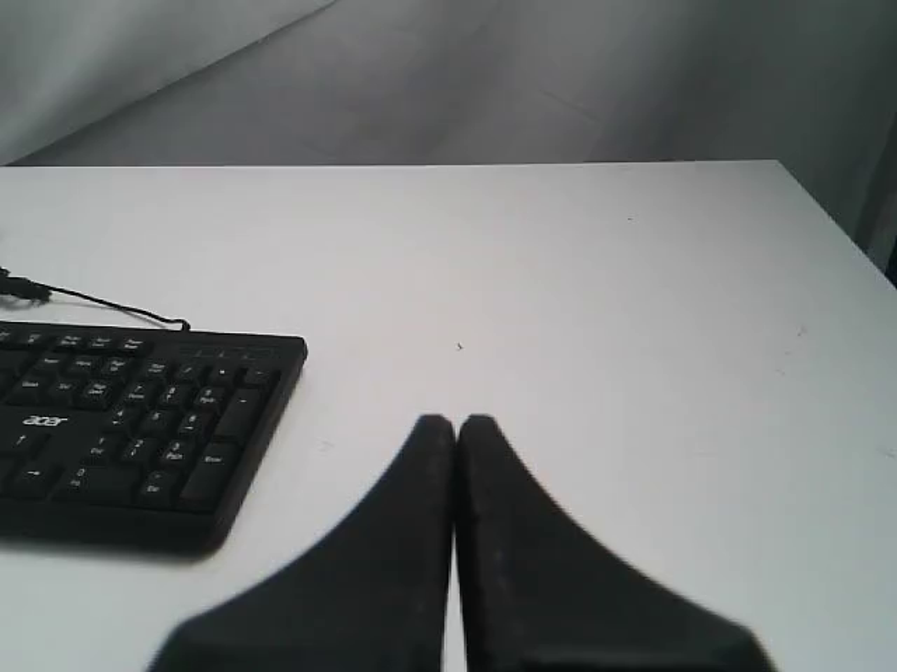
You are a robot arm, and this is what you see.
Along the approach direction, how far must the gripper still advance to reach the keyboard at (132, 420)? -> 20.2 centimetres
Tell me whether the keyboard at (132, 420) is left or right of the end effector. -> Left
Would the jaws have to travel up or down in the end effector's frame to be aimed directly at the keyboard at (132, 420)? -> Down
